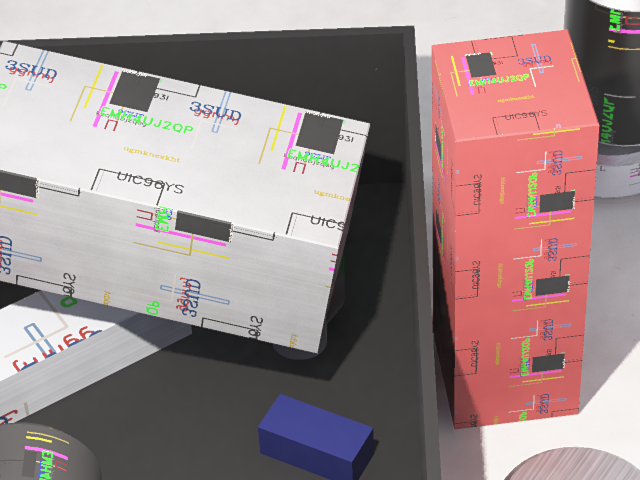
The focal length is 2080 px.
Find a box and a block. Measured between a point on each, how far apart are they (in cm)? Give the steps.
Box: pixel (511, 225), depth: about 101.8 cm
Block: pixel (316, 440), depth: about 109.2 cm
Gap in the image plane: about 14.7 cm
Depth gap = 109.2 - 101.8 = 7.4 cm
Distance = sqrt(gap in the image plane^2 + depth gap^2) = sqrt(14.7^2 + 7.4^2) = 16.5 cm
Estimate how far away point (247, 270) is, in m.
1.06
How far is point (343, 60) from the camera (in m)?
1.19
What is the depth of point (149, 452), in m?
1.12
